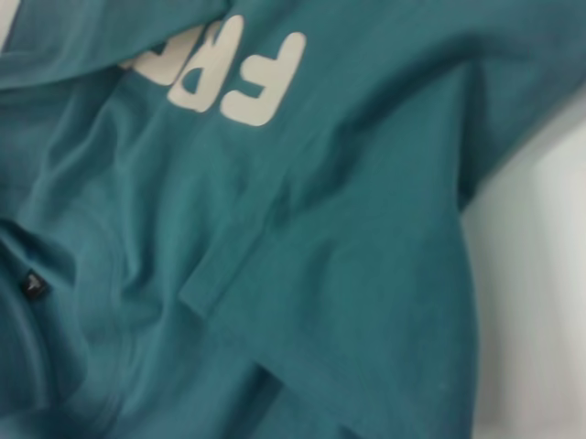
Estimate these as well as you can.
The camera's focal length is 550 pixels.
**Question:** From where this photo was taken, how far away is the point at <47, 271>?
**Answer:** 31.1cm

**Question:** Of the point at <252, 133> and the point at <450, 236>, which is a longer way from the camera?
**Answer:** the point at <252, 133>

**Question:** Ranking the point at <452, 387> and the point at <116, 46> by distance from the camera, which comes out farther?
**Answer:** the point at <116, 46>

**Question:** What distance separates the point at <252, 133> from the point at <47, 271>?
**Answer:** 14.4cm

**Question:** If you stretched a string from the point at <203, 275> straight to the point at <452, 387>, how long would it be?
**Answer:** 11.3cm

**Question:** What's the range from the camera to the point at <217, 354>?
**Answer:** 24.6cm

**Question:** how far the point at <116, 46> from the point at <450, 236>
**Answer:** 20.0cm

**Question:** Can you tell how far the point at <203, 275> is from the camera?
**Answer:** 24.3cm

